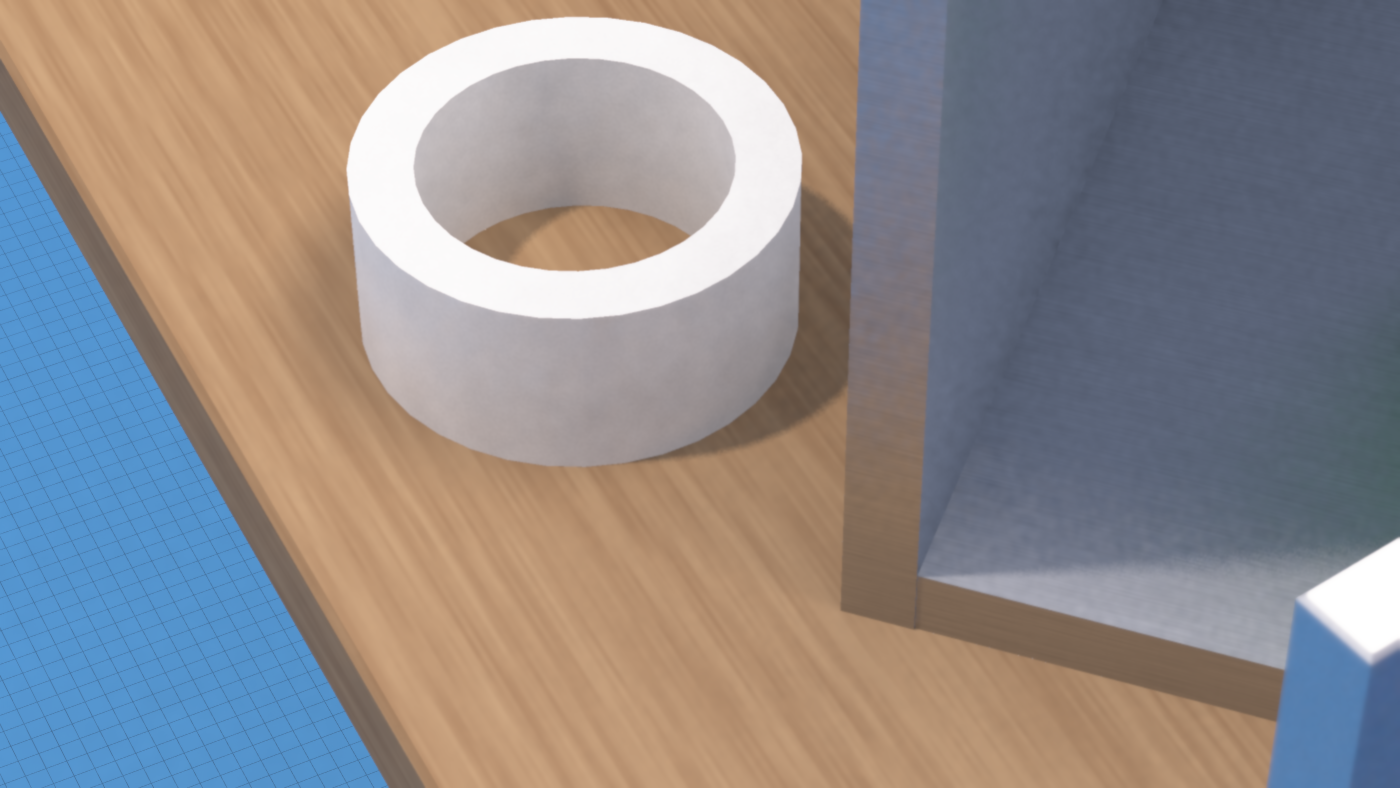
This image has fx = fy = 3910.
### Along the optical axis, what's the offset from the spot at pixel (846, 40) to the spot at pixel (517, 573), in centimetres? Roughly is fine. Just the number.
-13

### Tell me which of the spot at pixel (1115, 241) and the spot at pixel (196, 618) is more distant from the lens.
spot at pixel (196, 618)

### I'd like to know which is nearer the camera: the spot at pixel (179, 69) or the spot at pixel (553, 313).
spot at pixel (553, 313)

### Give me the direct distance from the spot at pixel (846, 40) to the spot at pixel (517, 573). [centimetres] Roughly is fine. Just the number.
21

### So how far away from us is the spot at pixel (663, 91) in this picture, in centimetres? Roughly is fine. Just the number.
95

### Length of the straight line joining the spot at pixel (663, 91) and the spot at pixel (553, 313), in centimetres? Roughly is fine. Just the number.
9

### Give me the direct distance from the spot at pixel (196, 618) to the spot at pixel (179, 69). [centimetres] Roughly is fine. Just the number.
72

